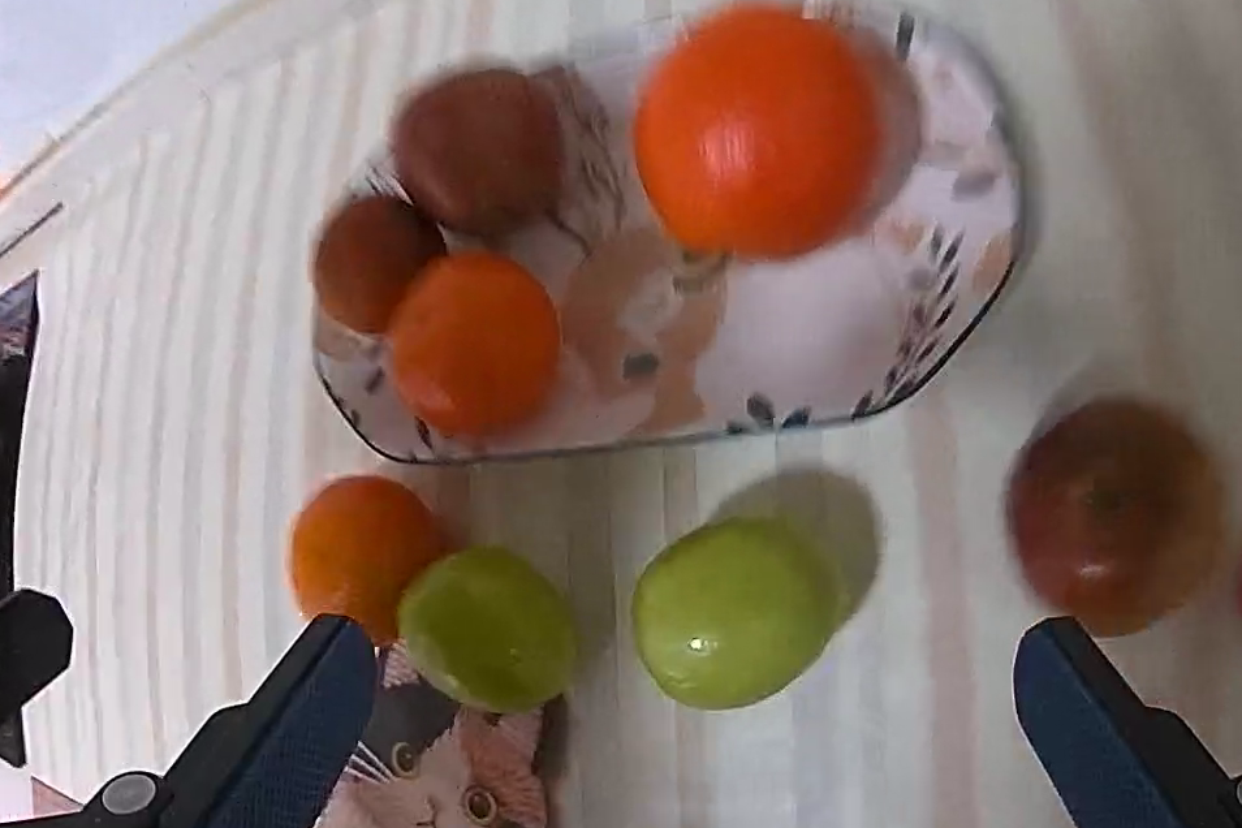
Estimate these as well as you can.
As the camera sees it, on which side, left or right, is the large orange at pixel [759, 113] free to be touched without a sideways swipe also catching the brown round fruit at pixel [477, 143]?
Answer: right
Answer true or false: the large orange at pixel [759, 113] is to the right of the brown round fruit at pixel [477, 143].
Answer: true
